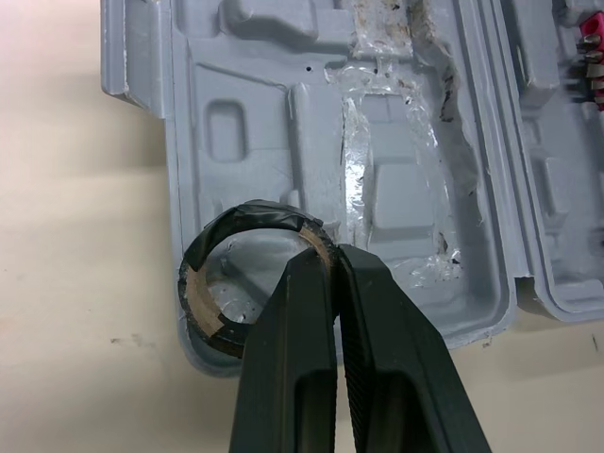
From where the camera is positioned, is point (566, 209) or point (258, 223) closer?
point (258, 223)

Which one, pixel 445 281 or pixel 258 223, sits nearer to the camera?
pixel 258 223

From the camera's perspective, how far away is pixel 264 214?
0.097 metres

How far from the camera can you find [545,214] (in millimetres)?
156

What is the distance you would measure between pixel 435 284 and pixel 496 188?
4.7 cm

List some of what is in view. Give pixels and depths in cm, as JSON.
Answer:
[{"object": "black tape roll", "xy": [251, 216], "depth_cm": 9.7}]

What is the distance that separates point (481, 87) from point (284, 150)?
0.290ft

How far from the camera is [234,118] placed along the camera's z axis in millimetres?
137

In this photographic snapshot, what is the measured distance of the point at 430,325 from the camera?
68 mm

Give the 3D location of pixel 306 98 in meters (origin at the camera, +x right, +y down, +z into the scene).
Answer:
(0.002, -0.051, 0.146)

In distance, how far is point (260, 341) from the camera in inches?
2.56

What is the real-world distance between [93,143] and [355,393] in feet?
0.429

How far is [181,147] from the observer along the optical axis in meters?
0.120

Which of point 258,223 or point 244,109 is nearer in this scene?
point 258,223

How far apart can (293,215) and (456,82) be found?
101 mm

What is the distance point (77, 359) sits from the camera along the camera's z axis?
0.433 feet

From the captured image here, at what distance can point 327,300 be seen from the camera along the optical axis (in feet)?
0.236

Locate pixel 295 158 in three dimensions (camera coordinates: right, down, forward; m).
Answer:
(-0.002, -0.026, 0.142)
